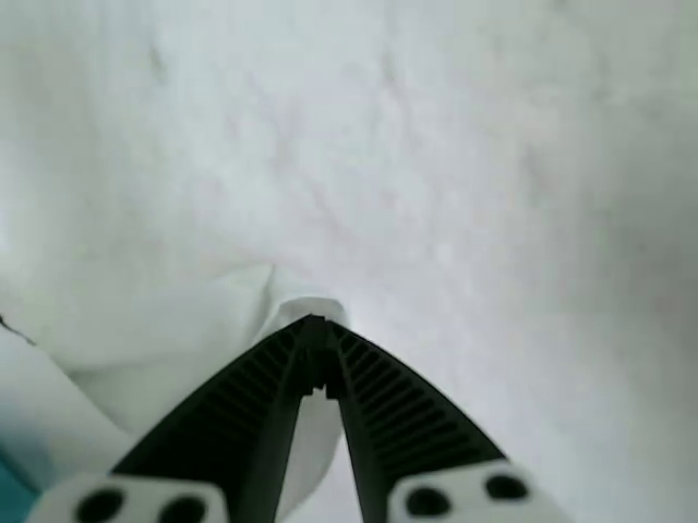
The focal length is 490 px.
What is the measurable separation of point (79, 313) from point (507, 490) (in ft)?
0.396

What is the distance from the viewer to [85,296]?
0.140 meters

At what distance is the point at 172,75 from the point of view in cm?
13.4

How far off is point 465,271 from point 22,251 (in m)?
0.125

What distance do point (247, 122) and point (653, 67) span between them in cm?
10.2

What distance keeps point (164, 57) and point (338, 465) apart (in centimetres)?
12.0

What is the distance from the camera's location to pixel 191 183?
13.5 cm

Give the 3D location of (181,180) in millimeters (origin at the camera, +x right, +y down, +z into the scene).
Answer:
(-46, -22, 135)

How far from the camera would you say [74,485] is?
2.91 inches

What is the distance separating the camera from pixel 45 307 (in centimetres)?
14.2

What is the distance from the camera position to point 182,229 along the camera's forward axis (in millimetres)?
136

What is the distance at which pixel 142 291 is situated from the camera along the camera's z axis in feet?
0.454

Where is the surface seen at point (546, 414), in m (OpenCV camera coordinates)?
(0.051, 0.040, 0.128)

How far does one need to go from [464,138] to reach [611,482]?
0.096m

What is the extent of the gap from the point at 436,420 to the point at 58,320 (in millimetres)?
111

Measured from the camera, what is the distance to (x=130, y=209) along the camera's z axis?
0.451 feet

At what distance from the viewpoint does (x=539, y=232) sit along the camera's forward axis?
125 mm

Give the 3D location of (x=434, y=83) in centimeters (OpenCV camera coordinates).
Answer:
(2.2, -4.5, 12.5)
